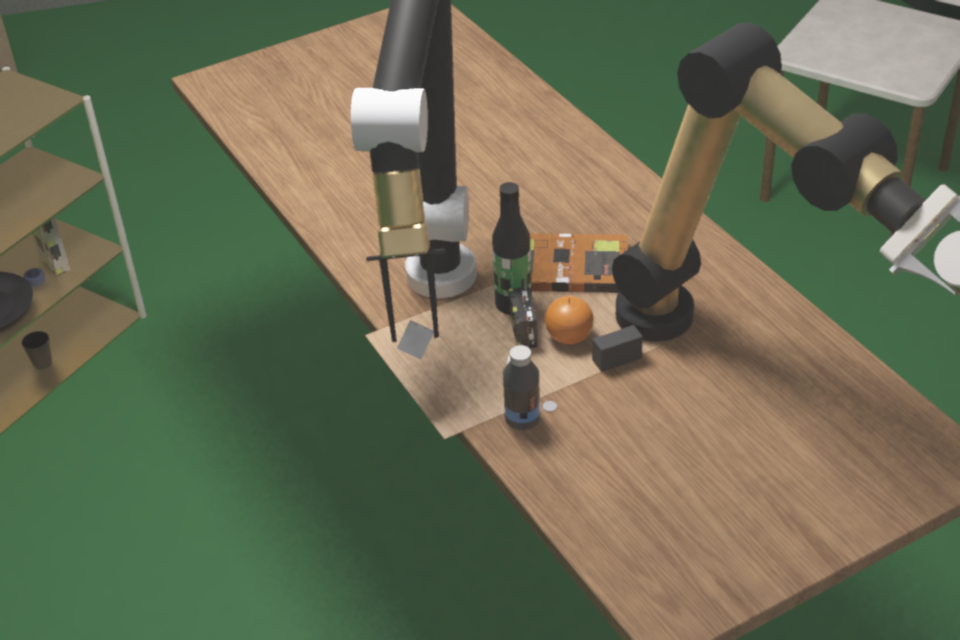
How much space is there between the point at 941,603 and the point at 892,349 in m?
0.78

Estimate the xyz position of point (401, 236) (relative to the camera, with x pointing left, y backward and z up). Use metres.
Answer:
(0.112, -2.072, 0.119)

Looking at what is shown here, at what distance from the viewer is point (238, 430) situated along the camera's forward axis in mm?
3489

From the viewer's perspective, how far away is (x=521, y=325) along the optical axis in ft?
7.37

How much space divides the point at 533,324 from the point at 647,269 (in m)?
0.20

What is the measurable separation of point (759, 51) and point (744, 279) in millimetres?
566

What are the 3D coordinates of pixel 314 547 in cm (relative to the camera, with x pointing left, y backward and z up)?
(36.5, -320.5, -50.1)

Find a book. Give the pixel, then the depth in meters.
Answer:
[575,262], 2.405 meters

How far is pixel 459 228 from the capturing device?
229.7cm

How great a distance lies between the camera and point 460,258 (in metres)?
2.40

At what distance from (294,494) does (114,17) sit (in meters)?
2.39

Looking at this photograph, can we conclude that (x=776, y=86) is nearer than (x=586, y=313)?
Yes

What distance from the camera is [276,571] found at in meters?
3.16

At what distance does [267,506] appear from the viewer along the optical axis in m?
3.30

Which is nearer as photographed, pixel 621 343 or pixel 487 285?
pixel 621 343

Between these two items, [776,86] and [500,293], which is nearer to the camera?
[776,86]

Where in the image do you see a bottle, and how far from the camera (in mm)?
(521, 390), 2093 mm

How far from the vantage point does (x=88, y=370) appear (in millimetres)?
3674

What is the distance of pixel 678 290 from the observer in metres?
2.32
